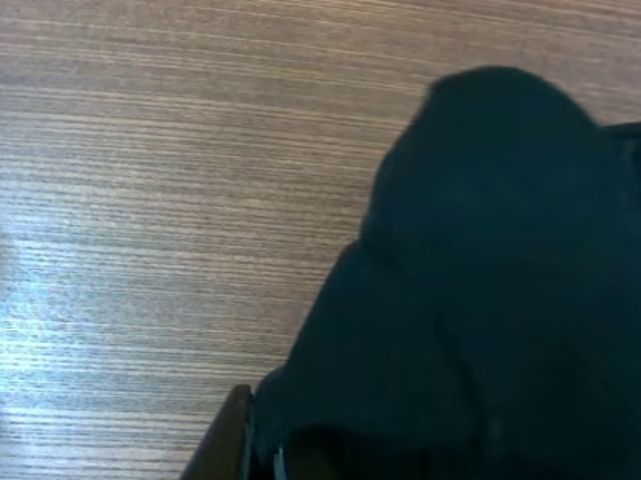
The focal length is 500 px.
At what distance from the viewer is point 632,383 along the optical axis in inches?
8.89

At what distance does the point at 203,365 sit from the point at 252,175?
85mm

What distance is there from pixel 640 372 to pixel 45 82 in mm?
293

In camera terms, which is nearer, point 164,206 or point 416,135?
point 164,206

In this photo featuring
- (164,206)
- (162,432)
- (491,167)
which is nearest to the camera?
(162,432)

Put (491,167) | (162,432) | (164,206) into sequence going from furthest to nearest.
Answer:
(491,167), (164,206), (162,432)

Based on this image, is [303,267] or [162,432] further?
[303,267]

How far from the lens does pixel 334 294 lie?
21.5 cm

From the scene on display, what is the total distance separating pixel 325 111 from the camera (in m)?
0.236

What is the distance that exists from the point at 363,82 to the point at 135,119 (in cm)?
10.9

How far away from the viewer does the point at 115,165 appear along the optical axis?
0.215 meters

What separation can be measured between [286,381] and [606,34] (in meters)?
0.238

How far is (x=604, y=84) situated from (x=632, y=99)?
1.5 centimetres

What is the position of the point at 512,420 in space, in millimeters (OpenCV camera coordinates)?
(78, 74, 215)

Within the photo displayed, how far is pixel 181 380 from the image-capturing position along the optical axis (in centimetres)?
19.9

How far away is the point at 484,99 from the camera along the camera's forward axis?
24.7 centimetres

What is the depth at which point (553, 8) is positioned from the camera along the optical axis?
27.0cm

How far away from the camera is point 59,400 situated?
7.46 inches

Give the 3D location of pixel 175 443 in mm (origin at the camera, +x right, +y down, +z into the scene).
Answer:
(-57, 80, 193)

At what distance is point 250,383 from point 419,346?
0.071 metres

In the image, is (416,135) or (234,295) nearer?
(234,295)

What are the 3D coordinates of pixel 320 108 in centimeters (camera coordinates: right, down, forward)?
(-0.1, -6.2, 23.6)

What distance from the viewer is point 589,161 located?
0.800 ft
